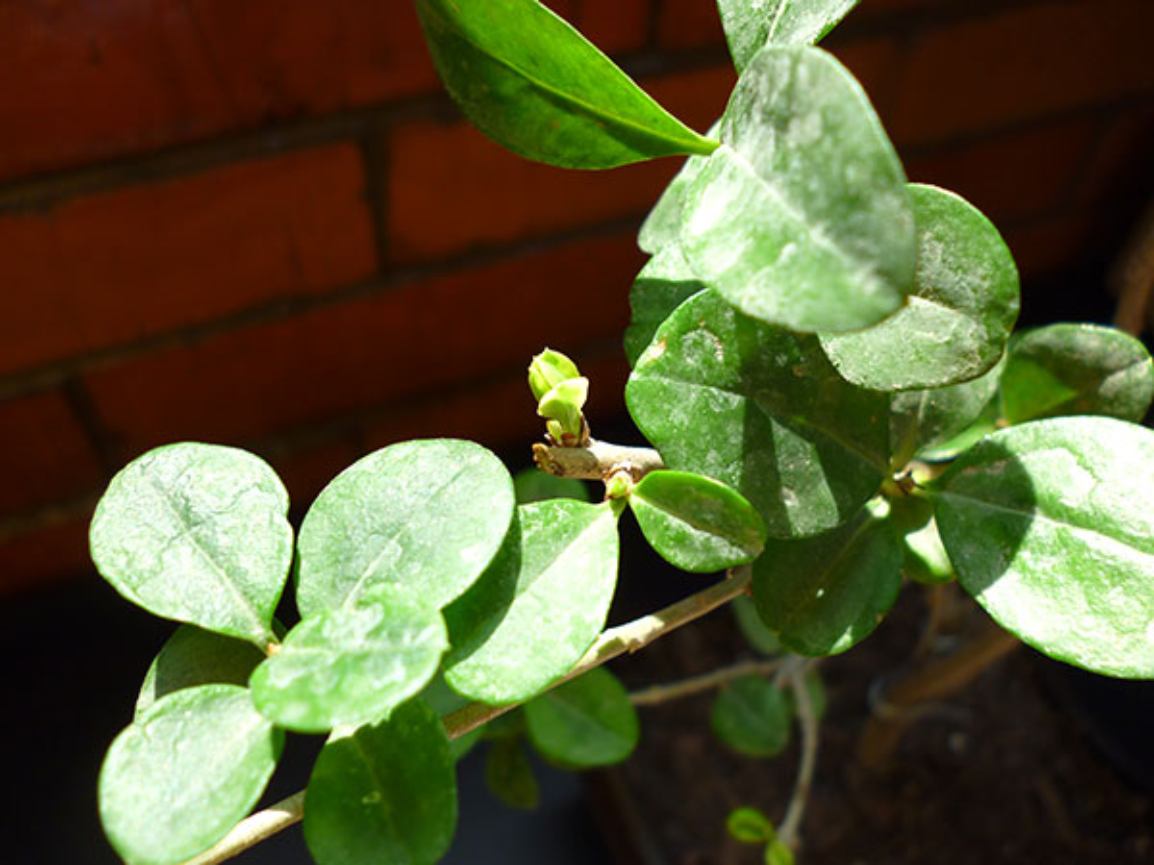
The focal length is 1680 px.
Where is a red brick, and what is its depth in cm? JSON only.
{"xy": [370, 348], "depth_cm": 58.1}
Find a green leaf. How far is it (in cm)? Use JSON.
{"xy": [802, 200], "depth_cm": 25.3}
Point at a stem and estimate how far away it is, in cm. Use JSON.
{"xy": [806, 760], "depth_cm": 45.1}
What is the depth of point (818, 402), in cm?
29.6
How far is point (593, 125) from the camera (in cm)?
28.6
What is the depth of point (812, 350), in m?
0.29
